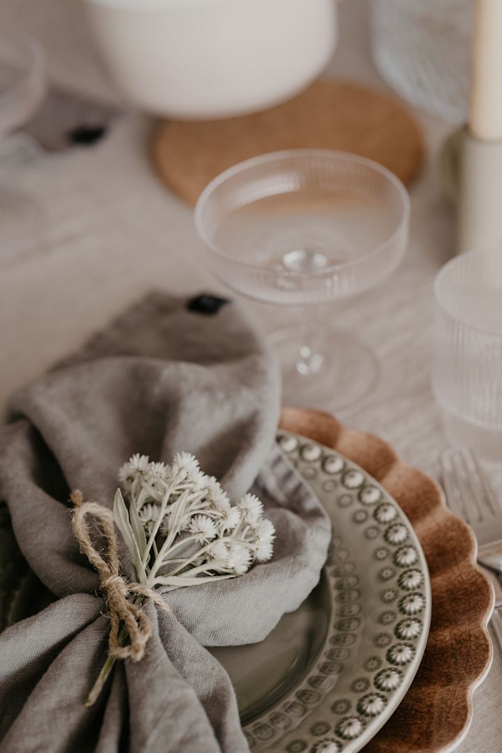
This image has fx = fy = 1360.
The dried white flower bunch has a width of 69 mm.
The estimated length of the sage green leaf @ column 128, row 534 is 40 mm.
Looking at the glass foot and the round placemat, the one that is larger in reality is the round placemat.
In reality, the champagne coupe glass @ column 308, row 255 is 108 mm wide.
